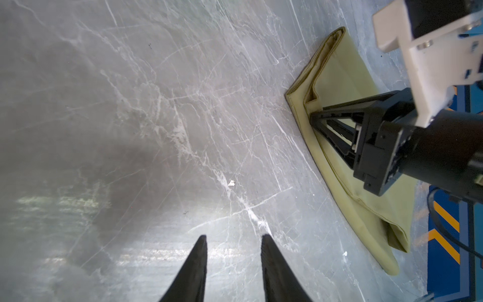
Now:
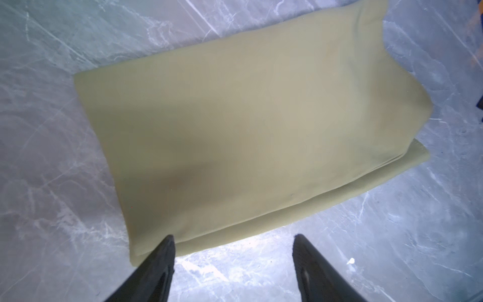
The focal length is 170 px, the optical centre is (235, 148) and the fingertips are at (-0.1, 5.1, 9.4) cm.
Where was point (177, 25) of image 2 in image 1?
[285, 24]
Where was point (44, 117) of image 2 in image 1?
[186, 43]
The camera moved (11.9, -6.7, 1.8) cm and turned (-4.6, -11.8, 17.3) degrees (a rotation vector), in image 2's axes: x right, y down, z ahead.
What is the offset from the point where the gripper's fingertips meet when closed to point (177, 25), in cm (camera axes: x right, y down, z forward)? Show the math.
Same point in image 1: (285, 24)
Lens distortion: small
Without the rotation = (285, 24) rotated by (4.6, 11.8, -17.3) degrees = (282, -24)
Shift in x = 282 - 177 = 105 px
Pixels from centre = 282 - 235 = 47 px
Depth = (focal length * move right - pixels from centre * move ahead) / shift = (170 * 11.9 - 47 * 1.8) / 105 = (2023 - 84.6) / 105 = 1938.4 / 105 = 18.5 cm
Right of the camera: about -6.3 cm
Down from the camera: about -12.5 cm
From the fingertips = (right, down, depth) - fingertips = (-6.3, -12.5, 18.5) - (-0.1, 5.1, 9.4) = (-6.2, -17.6, 9.1) cm
Between the fingers? no
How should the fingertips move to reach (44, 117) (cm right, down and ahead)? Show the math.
Same point in image 1: (186, 43)
Lens distortion: small
Without the rotation = (186, 43) rotated by (4.6, 11.8, -17.3) degrees = (190, 44)
Shift in x = 190 - 44 = 146 px
Pixels from centre = 190 - 235 = -45 px
Depth = (focal length * move right - pixels from centre * move ahead) / shift = (170 * 11.9 - (-45) * 1.8) / 146 = (2023 - (-81)) / 146 = 2104 / 146 = 14.4 cm
Right of the camera: about -16.3 cm
Down from the camera: about -2.4 cm
From the fingertips = (right, down, depth) - fingertips = (-16.3, -2.4, 14.4) - (-0.1, 5.1, 9.4) = (-16.2, -7.5, 5.0) cm
Between the fingers? no
